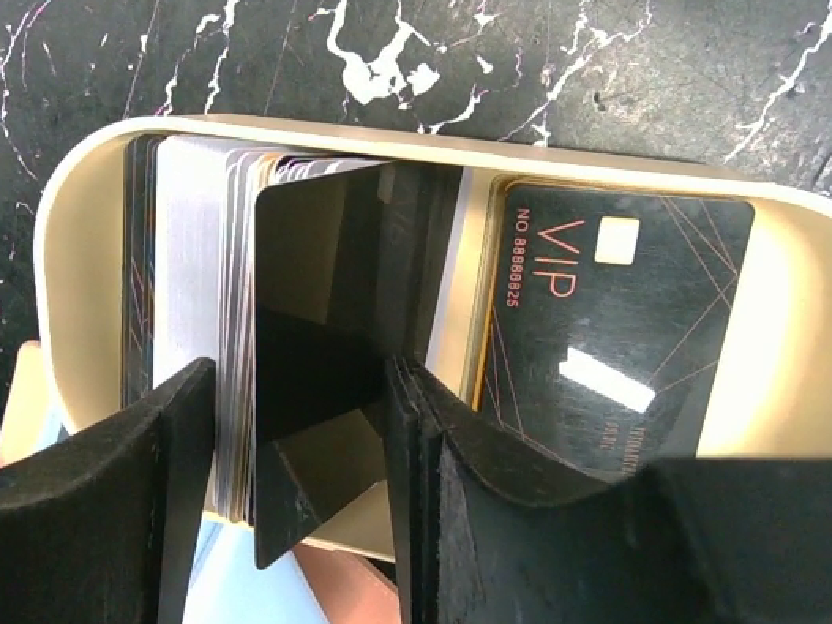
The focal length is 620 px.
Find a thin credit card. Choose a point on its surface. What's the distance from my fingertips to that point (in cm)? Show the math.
Where the fingertips would meet: pixel (300, 368), depth ≈ 14.9 cm
Thin credit card: pixel (614, 285), depth ≈ 15.0 cm
Forward = object depth - fingertip depth = 15.0 - 14.9 = 0.1 cm
Right of the fingertips ≈ 7.6 cm
Down from the fingertips ≈ -2.0 cm
Distance = √(forward² + right² + down²) = √(0.1² + 7.6² + (-2.0)²) = 7.9 cm
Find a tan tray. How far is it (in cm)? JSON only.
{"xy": [772, 403], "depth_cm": 15.2}
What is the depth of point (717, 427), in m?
0.159
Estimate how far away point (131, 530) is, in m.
0.082
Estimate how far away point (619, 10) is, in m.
0.142
